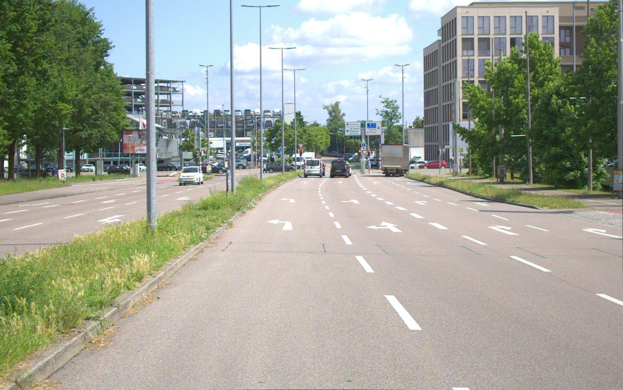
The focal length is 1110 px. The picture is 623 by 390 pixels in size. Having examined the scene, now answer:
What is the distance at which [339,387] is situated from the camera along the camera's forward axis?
7599 mm

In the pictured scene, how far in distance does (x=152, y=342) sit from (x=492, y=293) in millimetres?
5809

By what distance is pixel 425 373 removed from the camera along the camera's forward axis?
8.14 meters

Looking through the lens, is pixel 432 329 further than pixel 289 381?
Yes

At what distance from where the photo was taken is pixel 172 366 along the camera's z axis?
8359 millimetres

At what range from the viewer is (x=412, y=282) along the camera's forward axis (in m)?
15.3

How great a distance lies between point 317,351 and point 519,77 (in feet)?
231

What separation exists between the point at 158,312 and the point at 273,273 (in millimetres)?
4665

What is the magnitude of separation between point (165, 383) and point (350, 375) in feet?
4.37

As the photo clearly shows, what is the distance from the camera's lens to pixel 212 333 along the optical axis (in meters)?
10.1

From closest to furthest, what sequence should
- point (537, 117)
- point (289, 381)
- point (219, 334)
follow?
point (289, 381) < point (219, 334) < point (537, 117)

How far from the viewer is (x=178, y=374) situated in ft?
26.3

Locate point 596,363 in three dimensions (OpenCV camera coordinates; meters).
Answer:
(2.31, 1.38, 8.95)

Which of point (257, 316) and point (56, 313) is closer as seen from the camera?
point (56, 313)

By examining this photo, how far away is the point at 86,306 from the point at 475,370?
3339 millimetres

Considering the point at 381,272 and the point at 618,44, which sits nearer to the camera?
the point at 381,272

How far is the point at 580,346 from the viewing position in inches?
382

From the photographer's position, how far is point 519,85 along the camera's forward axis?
257ft

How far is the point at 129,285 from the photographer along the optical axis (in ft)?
40.3

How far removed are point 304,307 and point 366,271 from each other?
15.4ft

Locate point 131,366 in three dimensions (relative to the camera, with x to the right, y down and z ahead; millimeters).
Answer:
(-1338, 1310, 8382)

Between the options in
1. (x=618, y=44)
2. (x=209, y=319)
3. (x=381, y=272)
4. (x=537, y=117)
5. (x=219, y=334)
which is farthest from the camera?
(x=537, y=117)

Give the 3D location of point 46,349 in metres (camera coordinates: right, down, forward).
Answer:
(-1.95, 1.17, 8.24)
